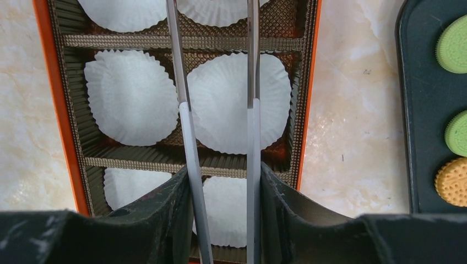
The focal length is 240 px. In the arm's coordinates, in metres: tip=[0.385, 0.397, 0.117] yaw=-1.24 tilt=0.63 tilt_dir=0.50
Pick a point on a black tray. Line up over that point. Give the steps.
Black tray: at (433, 87)
Spot straight below the gripper: (239, 133)
Gap right in the image ≈ 0.168 m
Gap up in the image ≈ 0.046 m
Image right, in the arm's axes = (cos(yaw), sin(yaw)) = (cos(-1.24), sin(-1.24)) = (0.325, -0.946)
Image up, in the arm's axes = (-sin(yaw), cos(yaw)) = (0.946, 0.325)
Move = gap right × image right + gap up × image up = 0.168 × (0.325, -0.946) + 0.046 × (0.946, 0.325) = (0.098, -0.144) m
New position = tip + move = (0.385, 0.397) + (0.098, -0.144) = (0.483, 0.253) m
Length of the move = √(0.098² + (-0.144)²) = 0.174 m
Lined up already (within 0.02 m)? 0.174 ≥ 0.02, so no
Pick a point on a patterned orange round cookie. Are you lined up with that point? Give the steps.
Patterned orange round cookie: at (451, 177)
Spot straight below the gripper: (239, 133)
Gap right in the image ≈ 0.196 m
Gap up in the image ≈ -0.033 m
Image right, in the arm's axes = (cos(yaw), sin(yaw)) = (cos(-1.24), sin(-1.24)) = (0.325, -0.946)
Image up, in the arm's axes = (-sin(yaw), cos(yaw)) = (0.946, 0.325)
Move = gap right × image right + gap up × image up = 0.196 × (0.325, -0.946) + (-0.033) × (0.946, 0.325) = (0.032, -0.196) m
New position = tip + move = (0.385, 0.397) + (0.032, -0.196) = (0.417, 0.201) m
Length of the move = √(0.032² + (-0.196)²) = 0.199 m
Lined up (within 0.02 m)? 0.199 ≥ 0.02, so no
